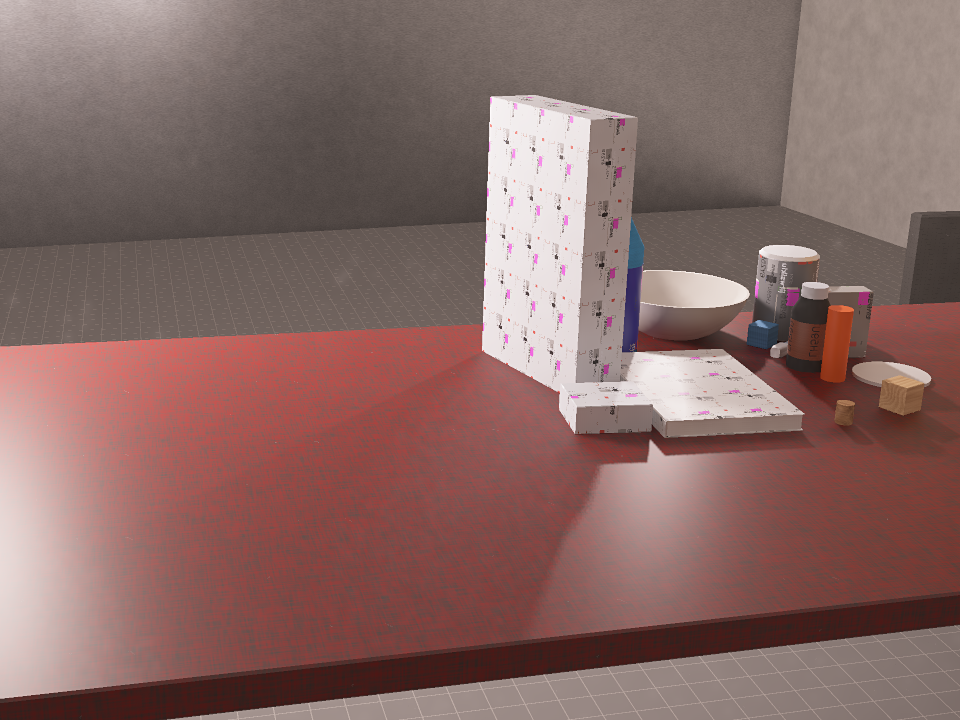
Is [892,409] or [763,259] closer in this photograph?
[892,409]

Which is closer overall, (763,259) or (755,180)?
(763,259)

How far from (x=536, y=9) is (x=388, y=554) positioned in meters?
4.319

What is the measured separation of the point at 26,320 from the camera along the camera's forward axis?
12.349 feet

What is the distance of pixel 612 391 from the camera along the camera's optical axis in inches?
52.14

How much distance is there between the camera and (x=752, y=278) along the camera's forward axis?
4503mm

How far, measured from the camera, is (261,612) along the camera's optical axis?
3.067 feet

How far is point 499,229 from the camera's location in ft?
4.802

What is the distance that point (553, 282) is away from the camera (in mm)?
1383

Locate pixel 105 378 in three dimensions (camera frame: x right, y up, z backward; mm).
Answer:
(-406, -20, -1402)

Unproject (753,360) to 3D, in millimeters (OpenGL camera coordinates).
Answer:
(325, -1, -1535)

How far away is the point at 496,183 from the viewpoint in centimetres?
145.6

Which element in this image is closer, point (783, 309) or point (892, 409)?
point (892, 409)

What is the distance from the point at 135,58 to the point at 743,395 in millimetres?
3687

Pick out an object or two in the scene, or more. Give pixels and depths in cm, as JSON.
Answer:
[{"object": "box", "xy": [605, 407], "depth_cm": 128.4}, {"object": "cylinder", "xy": [844, 412], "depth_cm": 133.3}]

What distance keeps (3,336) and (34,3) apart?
1382 millimetres

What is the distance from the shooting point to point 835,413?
1.344 m

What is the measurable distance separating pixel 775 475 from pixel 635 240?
369 mm
